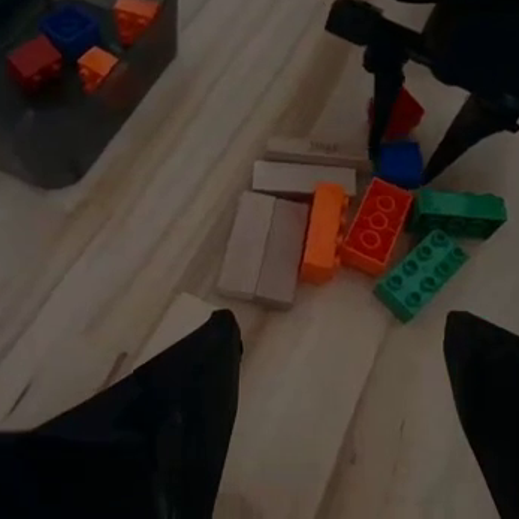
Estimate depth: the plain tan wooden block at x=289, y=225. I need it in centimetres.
33.6 centimetres
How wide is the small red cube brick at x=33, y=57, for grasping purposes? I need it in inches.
1.4 inches
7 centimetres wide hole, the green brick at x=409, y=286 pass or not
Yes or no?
Yes
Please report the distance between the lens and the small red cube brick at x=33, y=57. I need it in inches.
13.6 inches
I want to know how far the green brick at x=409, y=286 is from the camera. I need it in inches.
12.7 inches
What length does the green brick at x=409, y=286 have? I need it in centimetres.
6.6 centimetres
